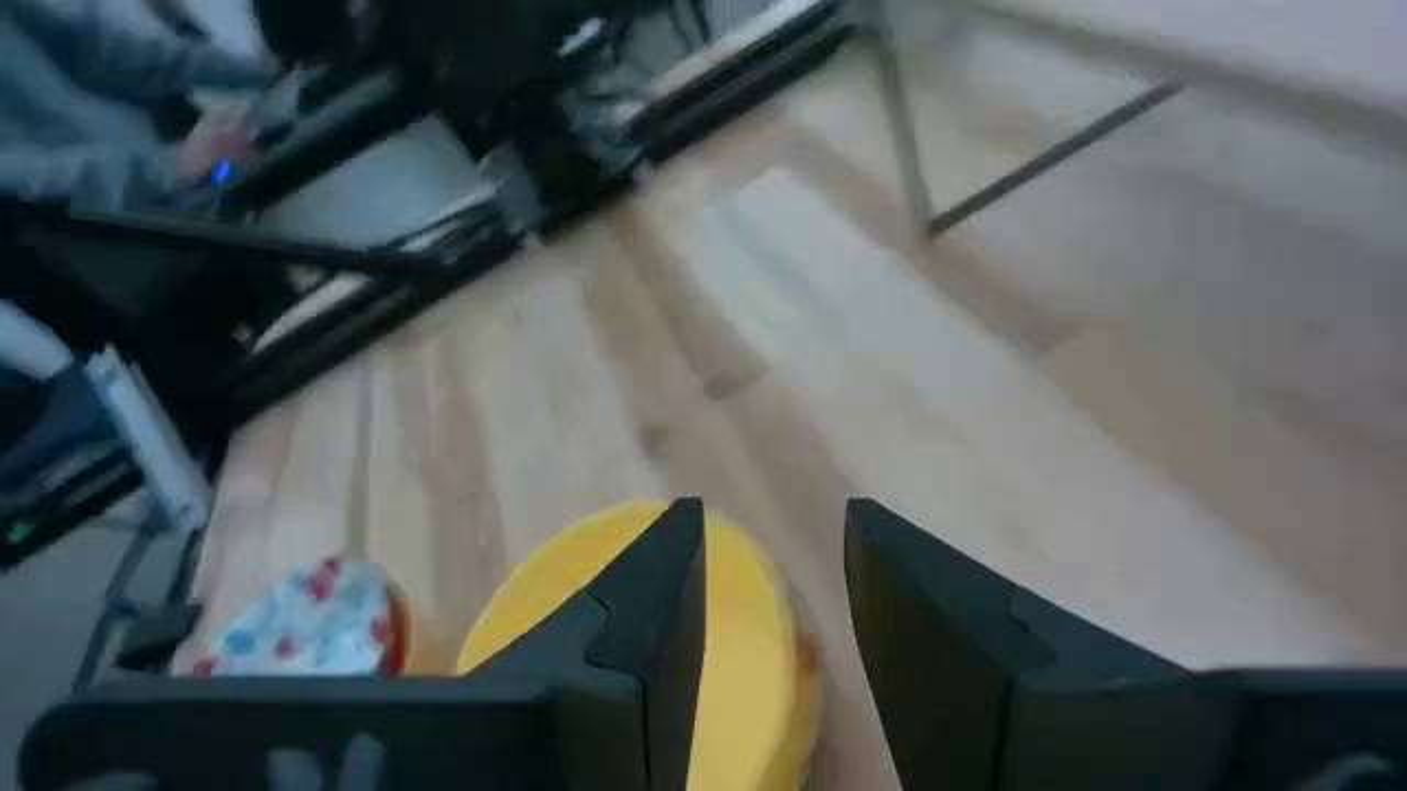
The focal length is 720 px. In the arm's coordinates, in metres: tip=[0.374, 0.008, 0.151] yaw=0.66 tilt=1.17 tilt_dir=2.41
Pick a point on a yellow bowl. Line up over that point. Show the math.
Yellow bowl: pixel (779, 728)
Going straight down, the gripper lands: below the image
Gap right in the image ≈ -0.031 m
Gap up in the image ≈ 0.008 m
Image right, in the arm's axes = (cos(yaw), sin(yaw)) = (cos(0.66), sin(0.66)) = (0.790, 0.613)
Image up, in the arm's axes = (-sin(yaw), cos(yaw)) = (-0.613, 0.790)
Move = gap right * image right + gap up * image up = -0.031 * (0.790, 0.613) + 0.008 * (-0.613, 0.790) = (-0.029, -0.013) m
New position = tip + move = (0.374, 0.008) + (-0.029, -0.013) = (0.345, -0.005) m
Distance to move = sqrt((-0.029)^2 + (-0.013)^2) = 0.032 m
Lined up before the move (within 0.02 m)? 0.032 >= 0.02, so no
